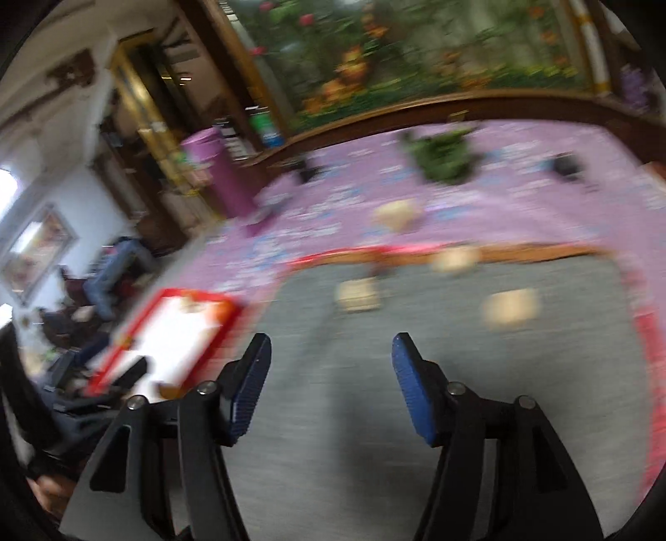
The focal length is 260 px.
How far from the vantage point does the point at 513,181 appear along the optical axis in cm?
26.7

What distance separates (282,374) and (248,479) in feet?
0.322

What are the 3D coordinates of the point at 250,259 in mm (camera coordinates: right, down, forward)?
(-130, -24, 405)

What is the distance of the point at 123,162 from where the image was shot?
2522 millimetres

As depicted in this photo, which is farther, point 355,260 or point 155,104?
point 155,104

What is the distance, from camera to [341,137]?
4.222 ft

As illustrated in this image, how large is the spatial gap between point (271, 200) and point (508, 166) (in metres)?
0.496

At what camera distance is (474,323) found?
0.553 ft

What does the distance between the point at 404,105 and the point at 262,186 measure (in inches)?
39.98

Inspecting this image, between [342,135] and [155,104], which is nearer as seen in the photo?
[342,135]

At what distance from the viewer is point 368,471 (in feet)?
0.407

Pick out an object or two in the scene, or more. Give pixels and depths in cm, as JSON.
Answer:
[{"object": "grey mat", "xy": [333, 416], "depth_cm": 16.3}]

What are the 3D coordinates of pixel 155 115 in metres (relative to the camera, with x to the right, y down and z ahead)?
(-1.501, -1.369, 1.491)

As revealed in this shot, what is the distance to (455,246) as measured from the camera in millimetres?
223

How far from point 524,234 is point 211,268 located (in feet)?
1.621

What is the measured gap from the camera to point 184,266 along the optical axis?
113.34 inches

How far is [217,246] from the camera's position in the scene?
0.516m

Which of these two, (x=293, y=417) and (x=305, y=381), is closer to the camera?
(x=293, y=417)
